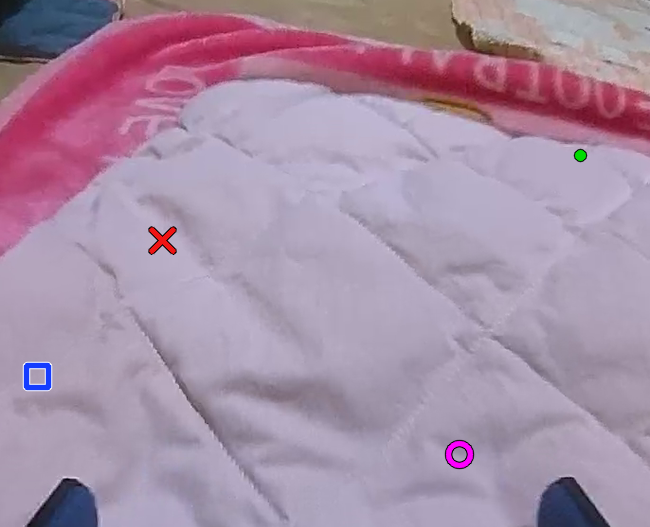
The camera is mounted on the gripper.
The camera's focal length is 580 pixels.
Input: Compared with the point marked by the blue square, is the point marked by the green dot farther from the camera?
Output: Yes.
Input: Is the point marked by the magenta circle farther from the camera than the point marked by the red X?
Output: No.
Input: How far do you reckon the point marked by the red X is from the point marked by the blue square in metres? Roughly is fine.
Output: Measured in 3D, the distance from the point marked by the red X to the point marked by the blue square is 0.06 m.
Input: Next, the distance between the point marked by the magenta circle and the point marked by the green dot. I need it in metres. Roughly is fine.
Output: The 3D distance between the point marked by the magenta circle and the point marked by the green dot comes to 0.16 m.
